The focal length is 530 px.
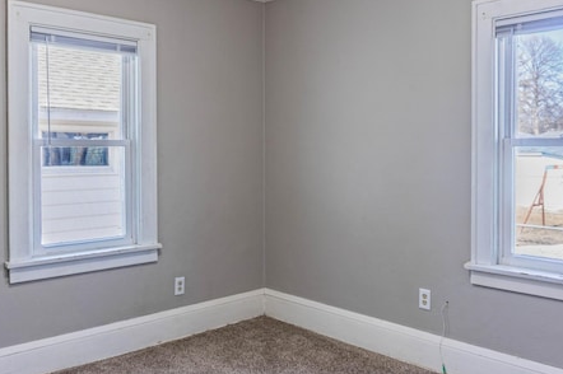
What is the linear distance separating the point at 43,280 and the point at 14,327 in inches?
11.0

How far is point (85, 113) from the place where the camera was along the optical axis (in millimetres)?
3139

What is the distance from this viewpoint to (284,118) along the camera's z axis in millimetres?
3922

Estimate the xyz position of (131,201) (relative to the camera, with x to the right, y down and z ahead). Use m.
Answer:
(-0.96, 0.09, 3.38)

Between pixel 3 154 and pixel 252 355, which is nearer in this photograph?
pixel 3 154

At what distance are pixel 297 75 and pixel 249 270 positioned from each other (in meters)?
1.50

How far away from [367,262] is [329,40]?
1.51 m

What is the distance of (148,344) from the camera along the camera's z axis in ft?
11.3

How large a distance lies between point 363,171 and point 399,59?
0.74 meters

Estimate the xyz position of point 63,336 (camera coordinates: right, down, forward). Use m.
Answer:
(-1.26, 0.86, 3.07)

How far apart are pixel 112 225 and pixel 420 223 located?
6.21 ft

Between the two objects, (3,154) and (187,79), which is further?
(187,79)

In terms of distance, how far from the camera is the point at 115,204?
10.9 ft

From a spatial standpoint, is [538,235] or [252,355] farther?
[252,355]

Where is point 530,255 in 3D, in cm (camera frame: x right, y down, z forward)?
(130, 35, 283)

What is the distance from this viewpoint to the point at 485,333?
2925mm

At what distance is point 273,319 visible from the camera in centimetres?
402

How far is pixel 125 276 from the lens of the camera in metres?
3.34

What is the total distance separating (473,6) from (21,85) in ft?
8.17

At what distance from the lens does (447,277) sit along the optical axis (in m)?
3.08

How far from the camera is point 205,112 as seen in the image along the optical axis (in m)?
3.69
